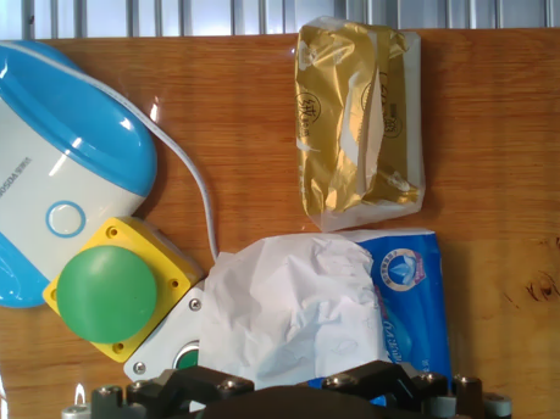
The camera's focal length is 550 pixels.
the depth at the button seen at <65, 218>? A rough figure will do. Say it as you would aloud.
fifteen inches
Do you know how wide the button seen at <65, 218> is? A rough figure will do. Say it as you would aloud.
one inch
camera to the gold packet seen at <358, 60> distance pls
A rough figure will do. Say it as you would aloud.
fifteen inches
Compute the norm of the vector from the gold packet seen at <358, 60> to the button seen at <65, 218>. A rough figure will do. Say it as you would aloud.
nine inches
